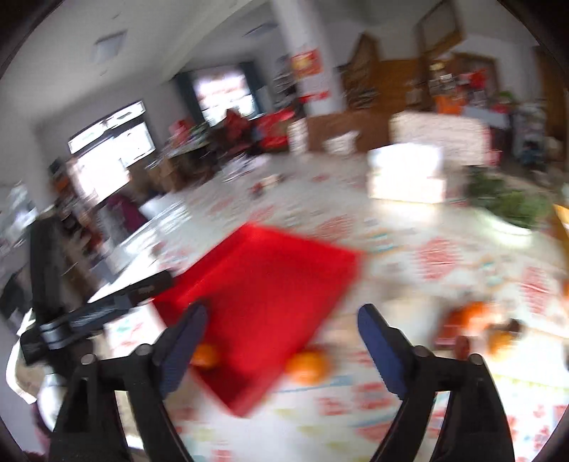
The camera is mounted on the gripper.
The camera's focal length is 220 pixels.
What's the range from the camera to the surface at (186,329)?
roughly 0.3 ft
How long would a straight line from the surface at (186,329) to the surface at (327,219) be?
roughly 1.2 ft
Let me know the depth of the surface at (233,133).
roughly 11.0 ft
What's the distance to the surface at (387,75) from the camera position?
roughly 8.7 ft
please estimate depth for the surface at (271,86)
roughly 18.7 ft
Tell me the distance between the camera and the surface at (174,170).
roughly 12.8 ft
